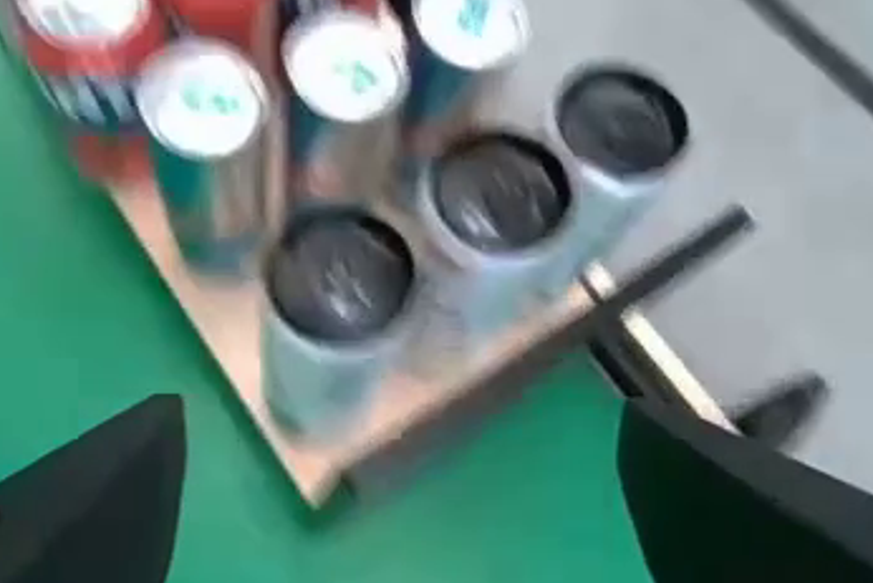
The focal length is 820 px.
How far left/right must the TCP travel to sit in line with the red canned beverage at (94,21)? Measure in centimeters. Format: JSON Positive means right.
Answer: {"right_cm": -11.6}
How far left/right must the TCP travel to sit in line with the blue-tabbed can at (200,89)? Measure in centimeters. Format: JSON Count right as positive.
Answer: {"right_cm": -6.4}
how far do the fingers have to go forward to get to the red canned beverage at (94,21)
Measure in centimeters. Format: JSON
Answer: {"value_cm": 28.9}
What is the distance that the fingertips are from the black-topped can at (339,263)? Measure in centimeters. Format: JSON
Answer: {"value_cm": 17.6}
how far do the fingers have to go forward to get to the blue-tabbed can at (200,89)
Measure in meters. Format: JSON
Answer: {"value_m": 0.249}
